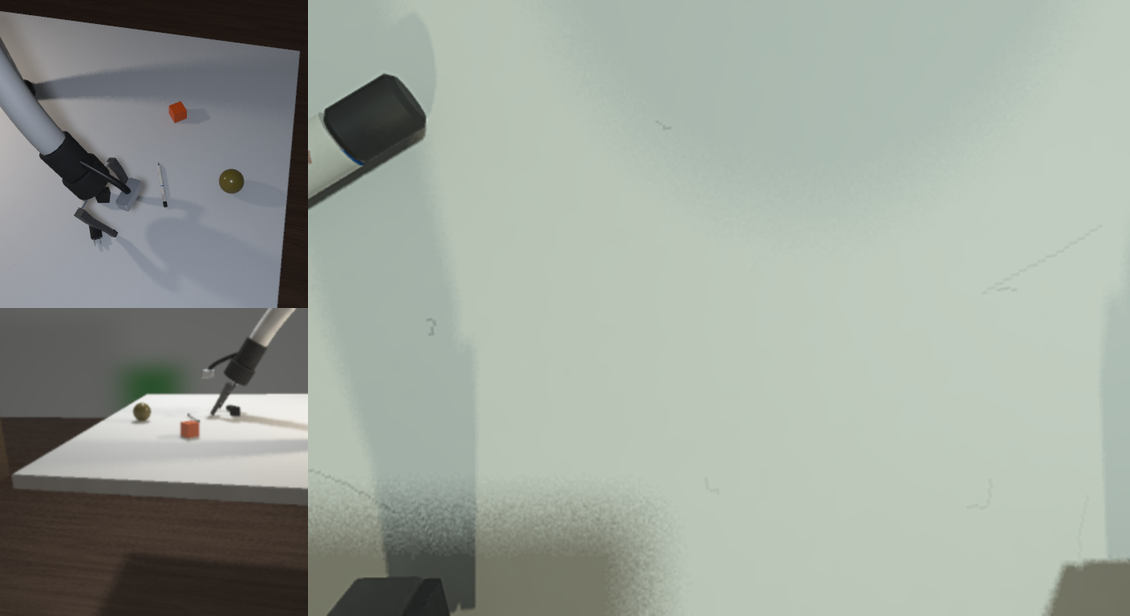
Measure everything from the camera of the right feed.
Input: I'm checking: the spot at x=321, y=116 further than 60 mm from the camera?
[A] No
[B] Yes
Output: [B]
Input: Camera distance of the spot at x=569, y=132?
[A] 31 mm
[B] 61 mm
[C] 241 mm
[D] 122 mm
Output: [D]
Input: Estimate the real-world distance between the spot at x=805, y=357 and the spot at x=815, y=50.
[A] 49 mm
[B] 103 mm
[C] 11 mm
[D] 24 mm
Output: [A]
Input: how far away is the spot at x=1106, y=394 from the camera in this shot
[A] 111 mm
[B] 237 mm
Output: [A]
